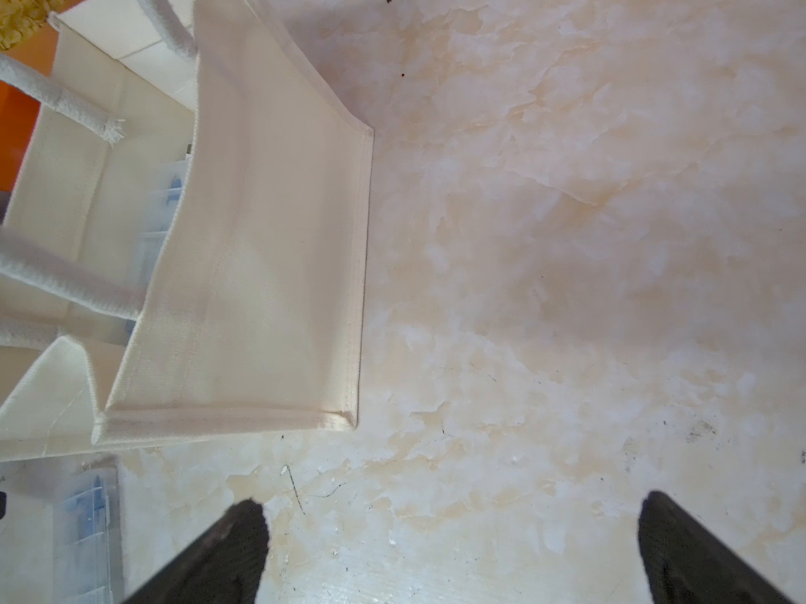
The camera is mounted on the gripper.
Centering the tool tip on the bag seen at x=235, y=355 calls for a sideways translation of 11.6 centimetres to the left.
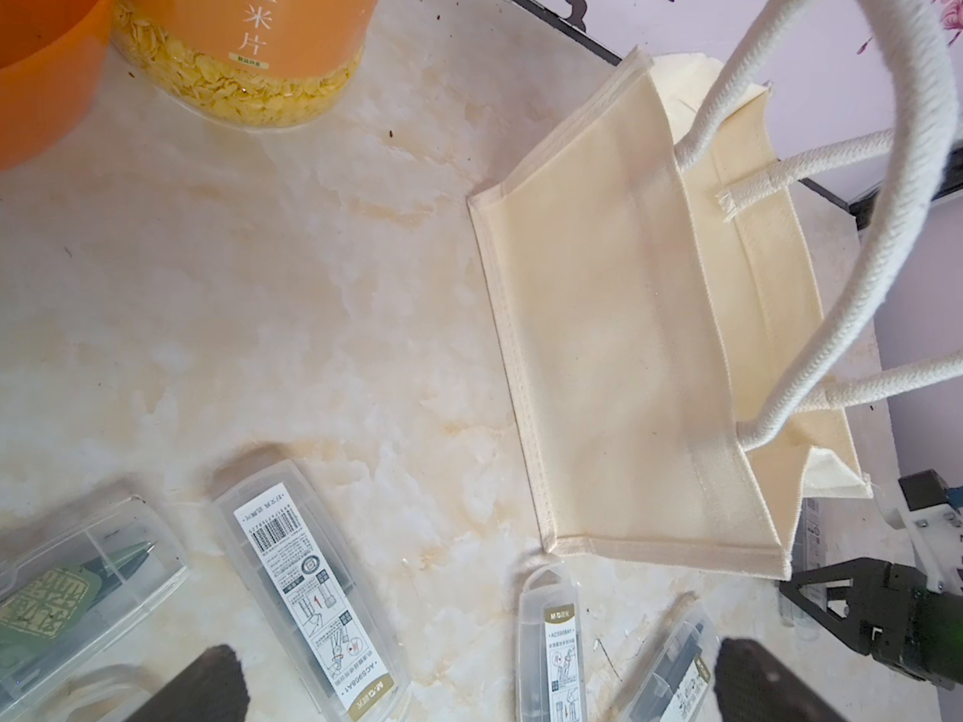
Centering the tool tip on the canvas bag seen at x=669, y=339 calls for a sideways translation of 9.2 centimetres to the right.
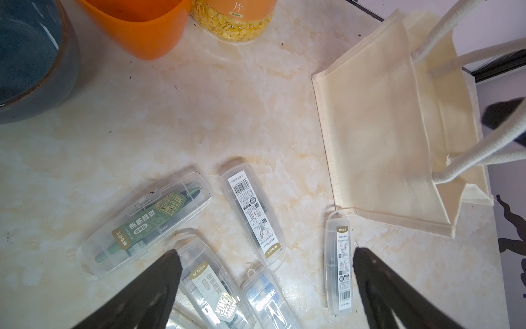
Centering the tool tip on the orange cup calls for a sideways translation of 11.3 centimetres to the left.
